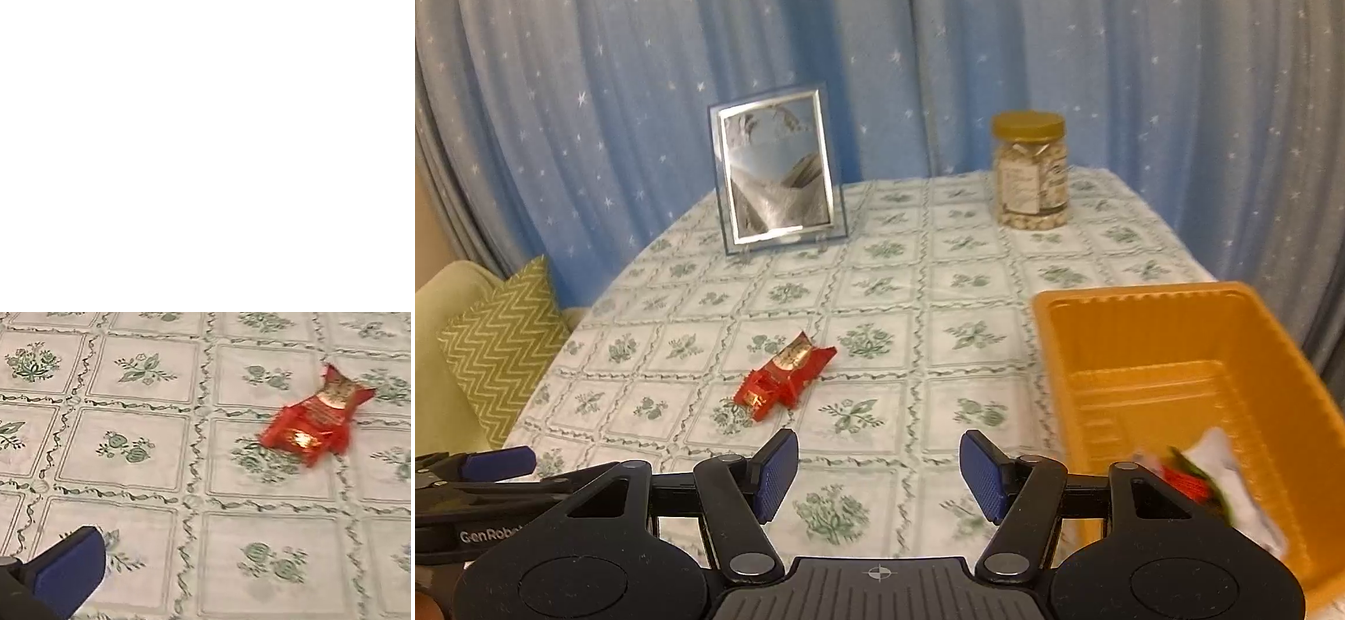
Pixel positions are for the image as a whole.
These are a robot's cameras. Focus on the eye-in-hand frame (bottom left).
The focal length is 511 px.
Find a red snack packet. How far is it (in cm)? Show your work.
Position in the image: (314, 420)
Edges: (294, 403), (350, 436)
Size in the image = √((350 - 294)² + (436 - 403)²) = 65 px
Actual size ≈ 4.7 cm
Depth = focal length × actual size / size in the image = 511 × 4.7 / 65 = 36.9 cm
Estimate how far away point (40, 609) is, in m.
0.075
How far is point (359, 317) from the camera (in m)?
0.502
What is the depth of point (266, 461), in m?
0.347
